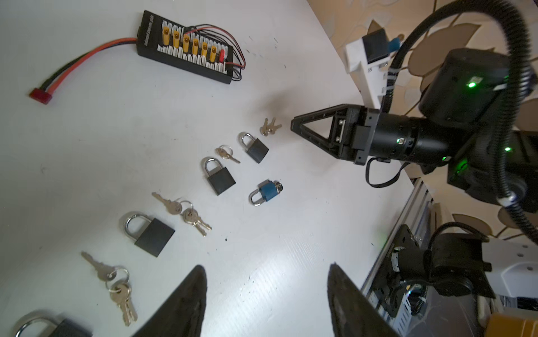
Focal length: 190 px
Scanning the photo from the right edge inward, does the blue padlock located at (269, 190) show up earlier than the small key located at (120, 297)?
Yes.
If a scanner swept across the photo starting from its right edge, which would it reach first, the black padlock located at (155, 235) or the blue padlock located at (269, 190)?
The blue padlock.
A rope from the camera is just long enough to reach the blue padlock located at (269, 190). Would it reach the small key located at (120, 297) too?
Yes.
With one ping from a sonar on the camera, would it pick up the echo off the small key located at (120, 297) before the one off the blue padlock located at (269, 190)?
Yes.
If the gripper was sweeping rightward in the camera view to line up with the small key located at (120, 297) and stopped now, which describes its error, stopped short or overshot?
Overshot.
